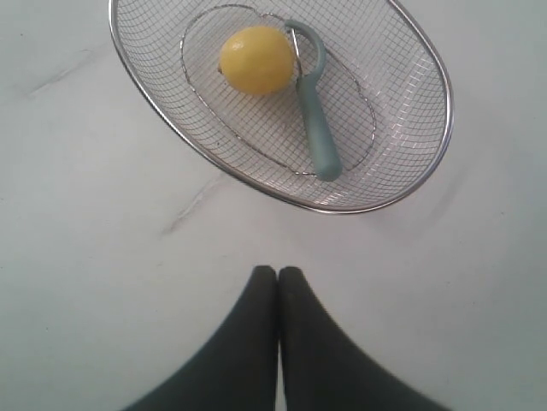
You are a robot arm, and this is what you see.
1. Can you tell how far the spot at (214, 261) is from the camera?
36.3 cm
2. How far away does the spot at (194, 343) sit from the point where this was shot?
34.4 cm
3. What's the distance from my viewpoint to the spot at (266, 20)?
41.8 cm
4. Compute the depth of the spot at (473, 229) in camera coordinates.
38.7 cm
